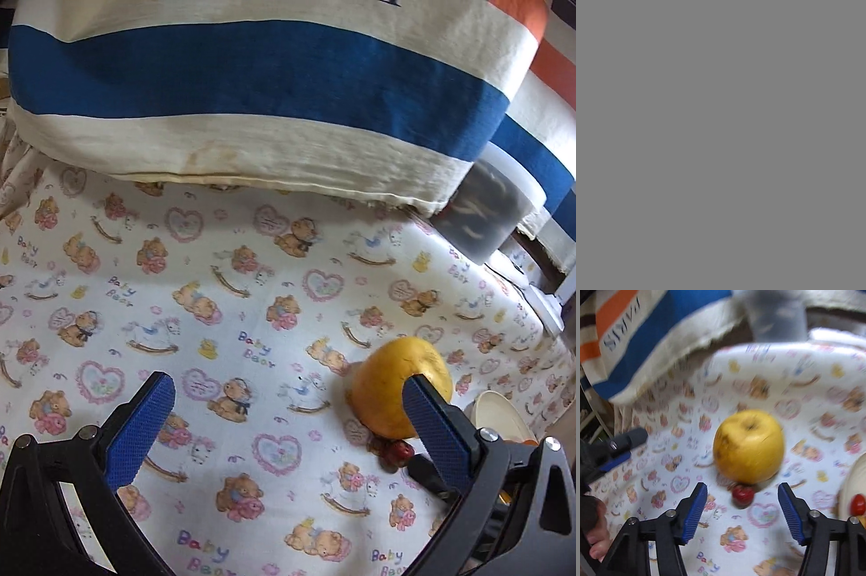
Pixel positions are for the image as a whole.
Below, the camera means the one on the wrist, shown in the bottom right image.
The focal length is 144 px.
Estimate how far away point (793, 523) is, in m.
0.079
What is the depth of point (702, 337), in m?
0.139
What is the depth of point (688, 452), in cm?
25.0
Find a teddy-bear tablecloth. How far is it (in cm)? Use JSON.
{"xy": [812, 412], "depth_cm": 17.8}
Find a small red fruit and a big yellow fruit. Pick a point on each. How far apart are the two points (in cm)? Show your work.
Small red fruit: pixel (742, 494), depth ≈ 15.3 cm
Big yellow fruit: pixel (749, 446), depth ≈ 13.9 cm
Gap across the image ≈ 5.3 cm
Depth gap = 15.3 - 13.9 = 1.4 cm
Total distance = √(gap across the image² + depth gap²) = √(5.3² + 1.4²) = 5.5 cm
